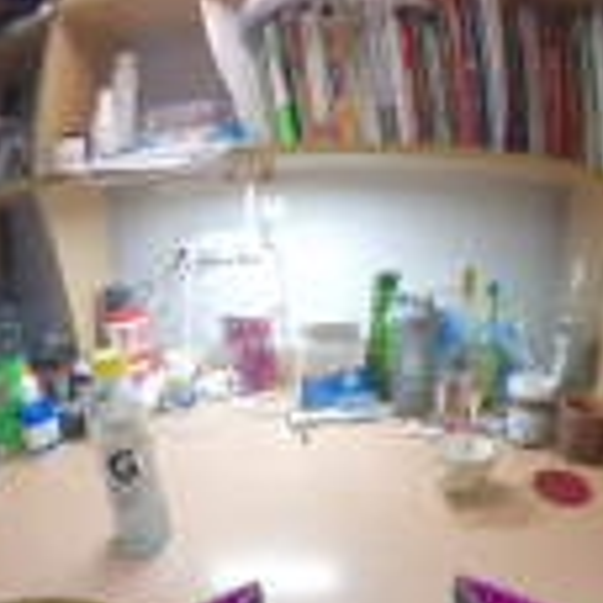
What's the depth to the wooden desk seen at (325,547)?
The wooden desk seen at (325,547) sits about 47.9 centimetres away.
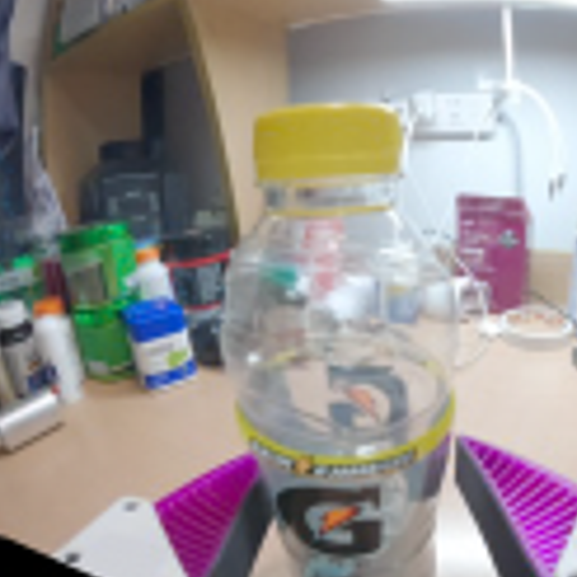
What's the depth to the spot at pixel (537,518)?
The spot at pixel (537,518) sits about 7.4 centimetres away.
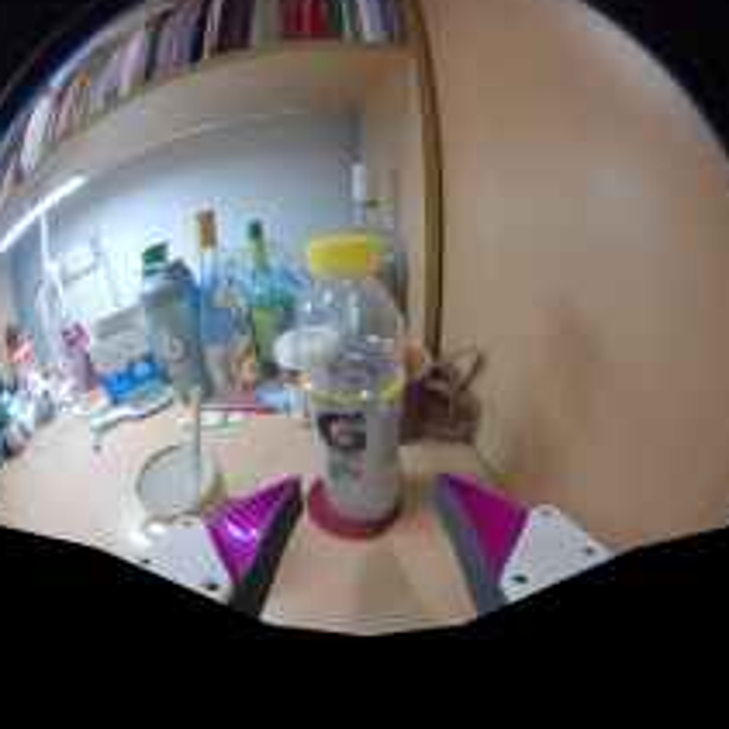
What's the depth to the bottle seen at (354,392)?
The bottle seen at (354,392) sits about 17.3 centimetres away.
